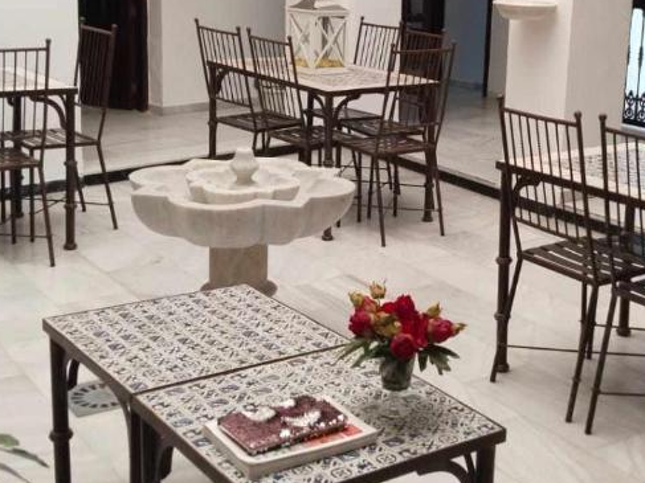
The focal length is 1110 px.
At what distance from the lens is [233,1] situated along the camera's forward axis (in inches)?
336

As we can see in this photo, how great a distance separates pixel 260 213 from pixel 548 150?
94 centimetres

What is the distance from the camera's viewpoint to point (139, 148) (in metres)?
7.15

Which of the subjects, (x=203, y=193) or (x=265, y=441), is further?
(x=203, y=193)

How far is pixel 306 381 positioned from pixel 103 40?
5.60m

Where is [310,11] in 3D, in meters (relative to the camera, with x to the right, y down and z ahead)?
(-0.07, -1.23, 5.87)

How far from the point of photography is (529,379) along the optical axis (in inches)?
152

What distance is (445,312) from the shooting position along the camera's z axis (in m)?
4.52

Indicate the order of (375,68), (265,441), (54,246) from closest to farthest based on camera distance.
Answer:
(265,441) < (54,246) < (375,68)

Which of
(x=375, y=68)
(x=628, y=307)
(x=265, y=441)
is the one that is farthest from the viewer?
(x=375, y=68)

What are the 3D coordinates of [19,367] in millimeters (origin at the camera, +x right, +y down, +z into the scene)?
(-1018, 419, 3946)

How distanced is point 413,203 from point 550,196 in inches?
38.2

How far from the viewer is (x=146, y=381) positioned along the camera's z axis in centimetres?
249

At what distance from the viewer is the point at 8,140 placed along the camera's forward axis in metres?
5.40

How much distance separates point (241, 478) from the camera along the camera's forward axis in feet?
6.89

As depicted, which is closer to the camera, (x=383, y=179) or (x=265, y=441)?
(x=265, y=441)

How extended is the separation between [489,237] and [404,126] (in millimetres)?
726

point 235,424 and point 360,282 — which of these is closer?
point 235,424

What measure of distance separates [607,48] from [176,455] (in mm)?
3480

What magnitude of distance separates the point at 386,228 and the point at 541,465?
2.58 meters

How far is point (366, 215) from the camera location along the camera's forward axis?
5879 millimetres

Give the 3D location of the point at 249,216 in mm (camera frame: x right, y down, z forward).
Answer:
(-227, -82, 3554)

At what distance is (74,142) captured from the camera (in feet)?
17.3
